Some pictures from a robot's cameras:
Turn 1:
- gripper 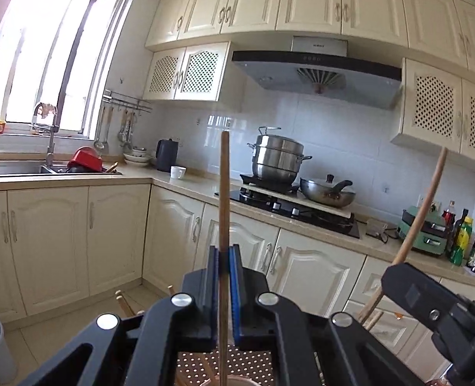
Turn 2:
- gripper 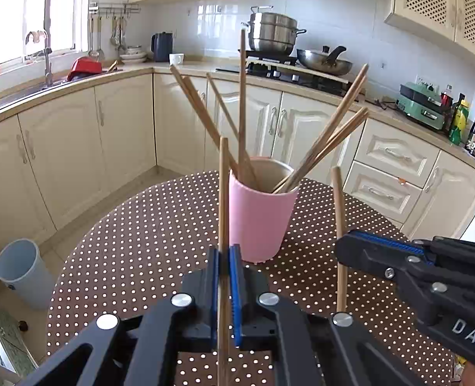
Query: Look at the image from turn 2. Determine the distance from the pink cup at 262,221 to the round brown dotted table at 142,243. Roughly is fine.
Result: 0.2 m
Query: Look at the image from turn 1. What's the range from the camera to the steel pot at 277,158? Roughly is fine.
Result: 1.3 m
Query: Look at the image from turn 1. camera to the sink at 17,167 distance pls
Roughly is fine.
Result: 0.9 m
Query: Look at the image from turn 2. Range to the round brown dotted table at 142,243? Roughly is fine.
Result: 0.3 m
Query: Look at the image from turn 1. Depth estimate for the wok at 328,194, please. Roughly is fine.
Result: 1.1 m
